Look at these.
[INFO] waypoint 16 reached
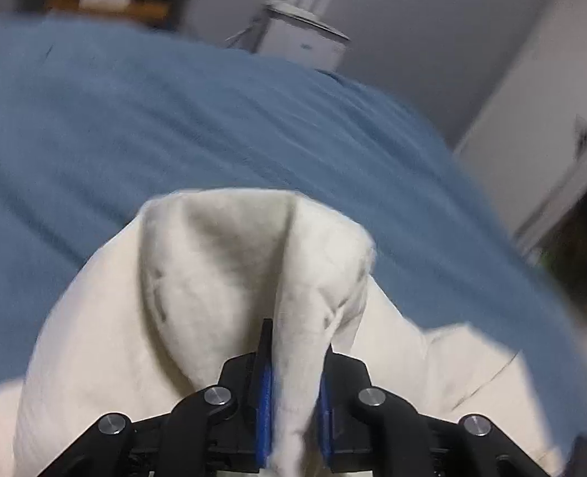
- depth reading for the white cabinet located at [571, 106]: 1374 millimeters
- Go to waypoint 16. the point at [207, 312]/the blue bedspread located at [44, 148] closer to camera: The point at [207, 312]
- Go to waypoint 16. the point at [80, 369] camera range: 132 millimeters
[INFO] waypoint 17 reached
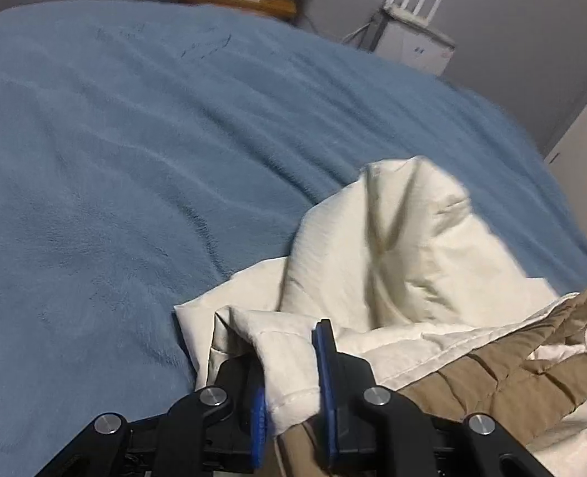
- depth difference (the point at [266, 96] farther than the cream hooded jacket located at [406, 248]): 206 millimeters
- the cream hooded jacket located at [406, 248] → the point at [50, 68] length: 549 millimeters
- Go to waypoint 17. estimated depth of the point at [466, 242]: 312 millimeters
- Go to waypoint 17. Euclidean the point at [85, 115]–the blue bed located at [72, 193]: 129 millimeters
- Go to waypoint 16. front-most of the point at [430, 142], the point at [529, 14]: The point at [430, 142]
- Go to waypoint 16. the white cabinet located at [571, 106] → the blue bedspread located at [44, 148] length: 2260 millimeters
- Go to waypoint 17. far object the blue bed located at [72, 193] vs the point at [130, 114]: The point at [130, 114]
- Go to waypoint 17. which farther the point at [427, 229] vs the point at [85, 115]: The point at [85, 115]
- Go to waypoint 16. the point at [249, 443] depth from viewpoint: 64 millimeters
